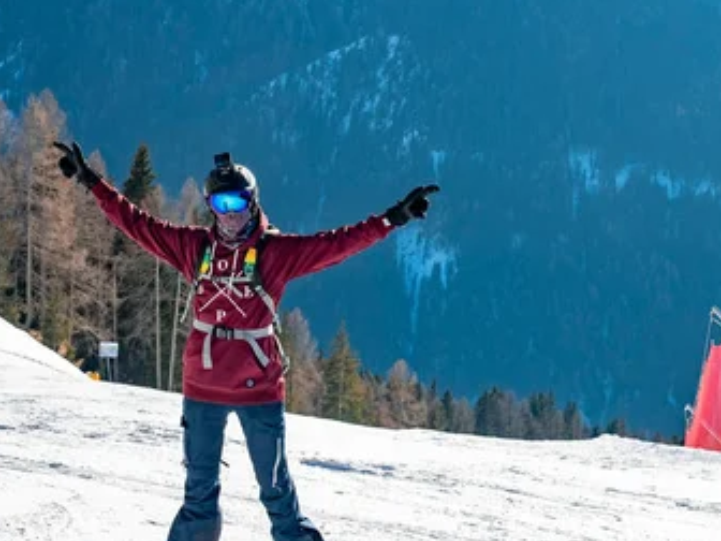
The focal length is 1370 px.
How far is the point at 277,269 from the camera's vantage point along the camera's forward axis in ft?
19.4

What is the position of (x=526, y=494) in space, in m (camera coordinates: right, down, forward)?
(1.23, 1.66, 10.10)

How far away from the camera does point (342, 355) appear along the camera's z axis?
79787 millimetres

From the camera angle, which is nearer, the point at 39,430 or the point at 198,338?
the point at 198,338

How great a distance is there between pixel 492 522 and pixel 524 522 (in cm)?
29

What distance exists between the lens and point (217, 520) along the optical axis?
19.7 feet

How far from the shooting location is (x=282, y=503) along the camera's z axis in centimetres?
593

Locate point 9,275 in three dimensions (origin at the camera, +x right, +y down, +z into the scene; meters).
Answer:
(-13.43, 0.20, 53.89)

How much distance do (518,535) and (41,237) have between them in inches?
1708

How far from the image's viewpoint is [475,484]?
407 inches

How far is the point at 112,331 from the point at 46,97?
11916mm

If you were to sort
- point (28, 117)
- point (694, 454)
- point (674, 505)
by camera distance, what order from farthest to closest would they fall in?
point (28, 117) > point (694, 454) > point (674, 505)

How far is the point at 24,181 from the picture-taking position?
170 feet

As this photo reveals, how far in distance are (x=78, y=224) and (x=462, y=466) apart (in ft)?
146

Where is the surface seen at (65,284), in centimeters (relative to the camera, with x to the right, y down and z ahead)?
(-1103, 52, 5246)

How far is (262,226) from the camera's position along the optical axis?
6.01 m

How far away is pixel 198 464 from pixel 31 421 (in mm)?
5687

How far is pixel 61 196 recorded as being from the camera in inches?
1989

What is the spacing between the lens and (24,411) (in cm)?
1197

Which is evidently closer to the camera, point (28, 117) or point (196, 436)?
point (196, 436)

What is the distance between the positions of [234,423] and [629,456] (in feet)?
16.2

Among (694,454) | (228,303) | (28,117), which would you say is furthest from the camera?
(28,117)
